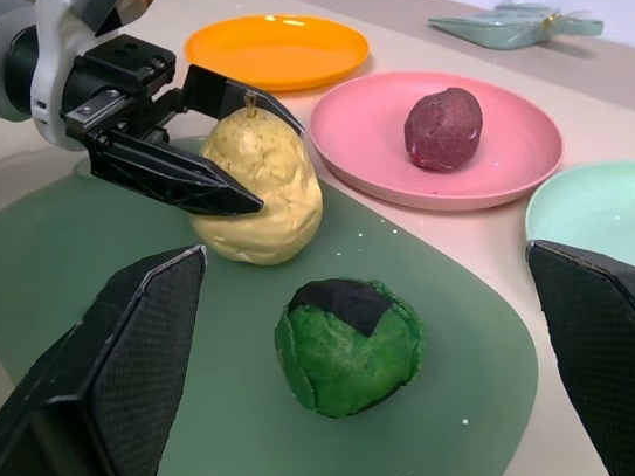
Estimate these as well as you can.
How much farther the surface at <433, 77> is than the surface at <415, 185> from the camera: 101 mm.
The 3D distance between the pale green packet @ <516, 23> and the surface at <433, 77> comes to 220 mm.
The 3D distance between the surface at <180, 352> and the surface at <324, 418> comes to 131 mm.
